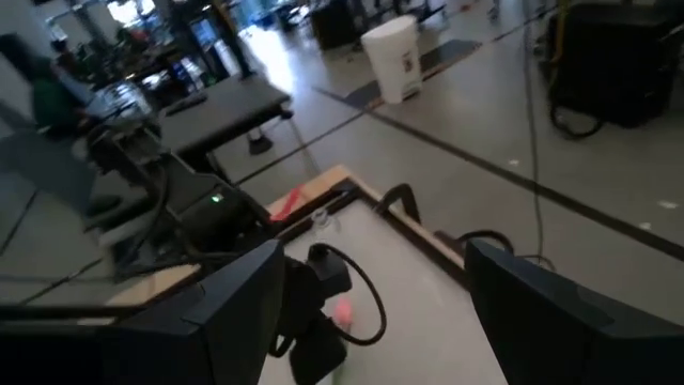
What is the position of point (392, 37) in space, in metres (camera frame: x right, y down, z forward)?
(0.359, -1.162, 2.599)

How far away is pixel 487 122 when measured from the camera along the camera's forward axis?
2.389 m

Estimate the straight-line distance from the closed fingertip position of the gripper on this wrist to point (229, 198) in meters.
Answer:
0.271

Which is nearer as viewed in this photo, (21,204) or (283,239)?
(283,239)

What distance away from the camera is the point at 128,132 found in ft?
1.353

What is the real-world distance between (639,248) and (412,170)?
3.891 feet

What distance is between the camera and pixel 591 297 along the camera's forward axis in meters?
0.069

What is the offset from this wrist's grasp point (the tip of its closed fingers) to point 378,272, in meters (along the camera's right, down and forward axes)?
(0.055, 0.132, 0.562)

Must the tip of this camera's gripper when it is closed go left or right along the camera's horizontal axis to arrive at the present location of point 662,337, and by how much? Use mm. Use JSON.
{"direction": "right", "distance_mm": 34}

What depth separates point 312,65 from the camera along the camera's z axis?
4.490 metres

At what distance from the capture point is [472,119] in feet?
8.135

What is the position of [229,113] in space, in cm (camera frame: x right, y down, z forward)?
(-40.5, -28.1, 122.6)

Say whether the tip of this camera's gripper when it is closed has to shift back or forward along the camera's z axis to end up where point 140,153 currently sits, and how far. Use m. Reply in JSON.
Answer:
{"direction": "forward", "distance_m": 0.286}

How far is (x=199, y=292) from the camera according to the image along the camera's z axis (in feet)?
0.230

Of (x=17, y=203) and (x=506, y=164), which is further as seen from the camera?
(x=17, y=203)

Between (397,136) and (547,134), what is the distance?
0.979 m

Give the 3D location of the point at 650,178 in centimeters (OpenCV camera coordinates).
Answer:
(143.9, -7.4, 162.8)

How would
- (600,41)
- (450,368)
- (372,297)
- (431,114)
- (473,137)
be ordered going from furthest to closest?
(431,114) → (473,137) → (600,41) → (372,297) → (450,368)

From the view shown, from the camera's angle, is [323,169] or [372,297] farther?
[323,169]

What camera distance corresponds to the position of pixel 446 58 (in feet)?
11.180

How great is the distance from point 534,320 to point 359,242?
2.225 ft

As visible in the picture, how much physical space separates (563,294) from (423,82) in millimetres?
3322

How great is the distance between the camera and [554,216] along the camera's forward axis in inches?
64.24

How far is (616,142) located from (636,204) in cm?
49.1

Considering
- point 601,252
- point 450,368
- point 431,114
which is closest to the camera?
point 450,368

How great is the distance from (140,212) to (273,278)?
4.021ft

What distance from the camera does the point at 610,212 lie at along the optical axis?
155.7 centimetres
